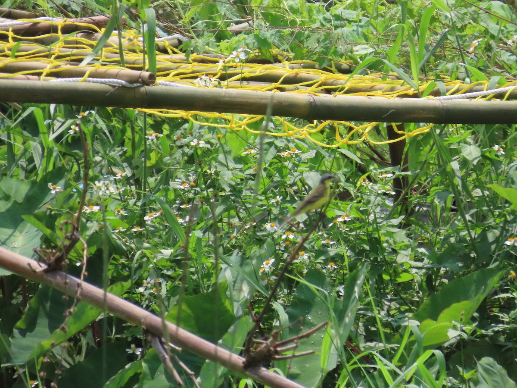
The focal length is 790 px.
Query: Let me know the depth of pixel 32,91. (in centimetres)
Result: 188.1 cm or so.
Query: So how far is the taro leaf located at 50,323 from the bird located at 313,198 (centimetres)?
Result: Straight line: 97.8 cm.
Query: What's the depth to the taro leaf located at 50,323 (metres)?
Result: The taro leaf located at 50,323 sits about 2.112 m away.
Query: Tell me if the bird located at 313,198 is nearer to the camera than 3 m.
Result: yes
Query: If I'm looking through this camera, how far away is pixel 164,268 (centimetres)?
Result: 214.5 cm from the camera.
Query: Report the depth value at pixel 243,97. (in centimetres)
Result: Its depth is about 194.9 cm.
